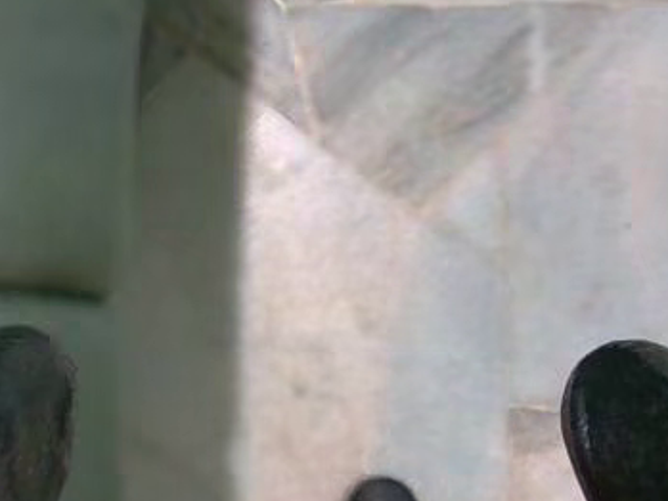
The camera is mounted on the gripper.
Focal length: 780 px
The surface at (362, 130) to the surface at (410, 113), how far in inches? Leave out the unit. 1.7
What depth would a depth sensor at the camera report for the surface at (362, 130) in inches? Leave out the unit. 27.2
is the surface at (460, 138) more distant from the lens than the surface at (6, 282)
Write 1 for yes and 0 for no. 1
